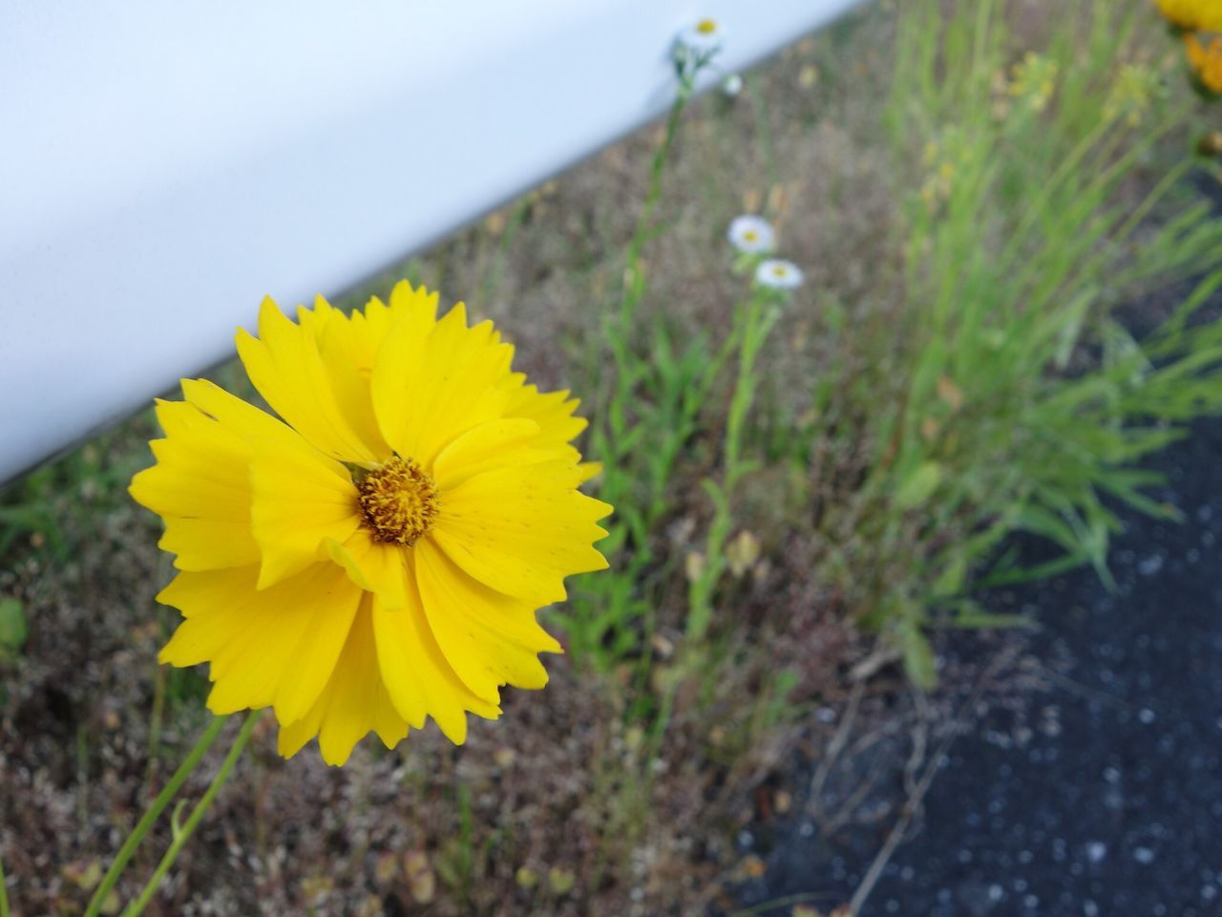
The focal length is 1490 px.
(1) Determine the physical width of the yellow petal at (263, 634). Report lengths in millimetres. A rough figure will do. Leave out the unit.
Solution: 16
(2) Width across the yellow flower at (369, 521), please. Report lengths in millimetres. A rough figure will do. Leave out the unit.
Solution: 56
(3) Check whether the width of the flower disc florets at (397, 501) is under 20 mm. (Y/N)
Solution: Y
